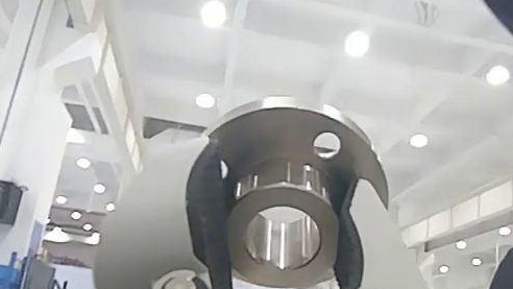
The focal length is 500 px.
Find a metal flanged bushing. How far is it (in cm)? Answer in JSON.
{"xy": [293, 159], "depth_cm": 12.6}
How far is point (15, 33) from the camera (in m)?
5.909
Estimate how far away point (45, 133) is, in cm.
679.6
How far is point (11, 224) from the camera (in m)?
6.659
